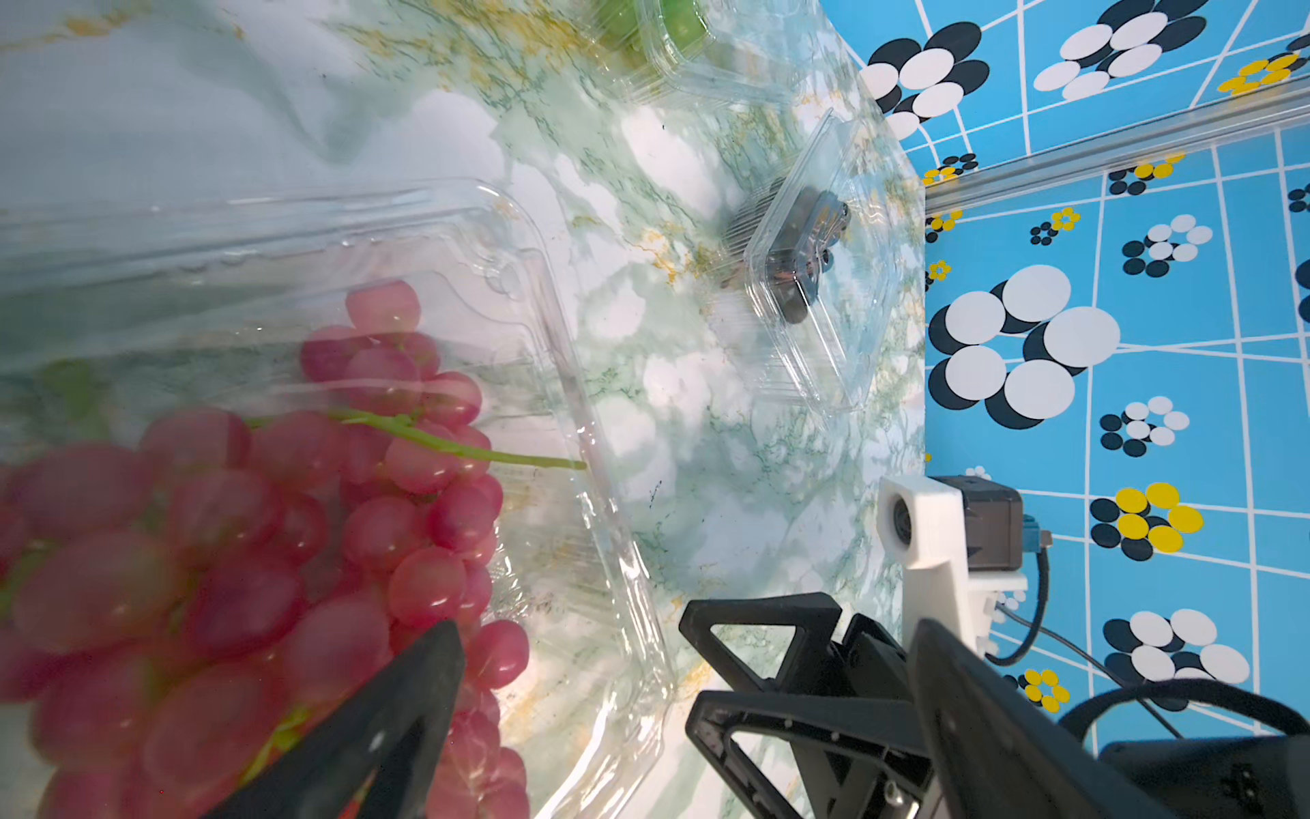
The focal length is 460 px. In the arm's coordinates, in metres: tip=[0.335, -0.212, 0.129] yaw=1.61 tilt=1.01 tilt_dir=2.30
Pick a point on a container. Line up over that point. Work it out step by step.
Container: pixel (161, 311)
Where the gripper would land: (436, 554)
Offset right in the picture ≈ -0.072 m
Offset up in the picture ≈ 0.071 m
Picture right, in the arm's axes = (cos(yaw), sin(yaw)) = (cos(1.61), sin(1.61)) = (-0.039, 0.999)
Picture up, in the arm's axes = (-sin(yaw), cos(yaw)) = (-0.999, -0.039)
Move = offset right * picture right + offset up * picture up = -0.072 * (-0.039, 0.999) + 0.071 * (-0.999, -0.039) = (-0.068, -0.075) m
New position = tip + move = (0.335, -0.212) + (-0.068, -0.075) = (0.267, -0.287) m
Length of the move = sqrt((-0.068)^2 + (-0.075)^2) = 0.101 m
Lined up before the move (within 0.02 m)? 0.101 >= 0.02, so no
